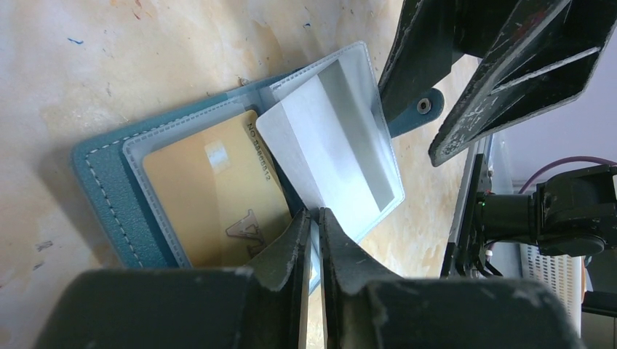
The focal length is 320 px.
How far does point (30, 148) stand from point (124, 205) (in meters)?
0.025

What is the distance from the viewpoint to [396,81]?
0.153 meters

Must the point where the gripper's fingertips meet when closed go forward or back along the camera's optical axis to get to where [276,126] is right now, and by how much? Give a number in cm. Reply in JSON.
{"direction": "back", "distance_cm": 1.9}

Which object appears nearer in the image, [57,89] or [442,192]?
[57,89]

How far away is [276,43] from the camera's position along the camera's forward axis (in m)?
0.149

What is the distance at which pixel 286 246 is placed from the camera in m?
0.096

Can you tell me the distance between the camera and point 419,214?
28.2 centimetres

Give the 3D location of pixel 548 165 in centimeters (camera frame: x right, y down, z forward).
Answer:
(48.6, -1.9, 64.4)

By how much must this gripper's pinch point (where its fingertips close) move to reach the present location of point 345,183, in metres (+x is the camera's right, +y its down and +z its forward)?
(0.016, -0.015, 0.009)

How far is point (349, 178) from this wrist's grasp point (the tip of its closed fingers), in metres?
0.027

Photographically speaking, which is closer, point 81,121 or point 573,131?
point 81,121

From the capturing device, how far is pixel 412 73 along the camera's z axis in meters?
0.159

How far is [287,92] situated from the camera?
13.6 cm

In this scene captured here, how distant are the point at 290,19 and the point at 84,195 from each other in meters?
0.121

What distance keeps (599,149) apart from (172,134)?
2.531 ft

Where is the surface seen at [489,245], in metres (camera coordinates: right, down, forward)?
(0.236, 0.095, 0.418)

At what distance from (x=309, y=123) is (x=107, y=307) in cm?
11.7

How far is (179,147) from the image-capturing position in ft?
0.327

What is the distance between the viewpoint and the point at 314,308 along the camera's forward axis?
79 millimetres

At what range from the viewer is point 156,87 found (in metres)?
0.104

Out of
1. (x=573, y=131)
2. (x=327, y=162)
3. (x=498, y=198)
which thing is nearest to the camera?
(x=327, y=162)

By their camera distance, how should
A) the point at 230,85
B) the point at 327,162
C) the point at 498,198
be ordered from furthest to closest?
the point at 498,198 → the point at 327,162 → the point at 230,85

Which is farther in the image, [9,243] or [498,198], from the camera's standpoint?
[498,198]

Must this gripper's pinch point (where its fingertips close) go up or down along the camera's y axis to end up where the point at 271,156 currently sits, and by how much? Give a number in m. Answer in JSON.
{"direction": "up", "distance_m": 0.027}

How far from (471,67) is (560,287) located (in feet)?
1.845

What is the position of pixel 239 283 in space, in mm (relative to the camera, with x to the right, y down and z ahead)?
(-8, 11, 33)
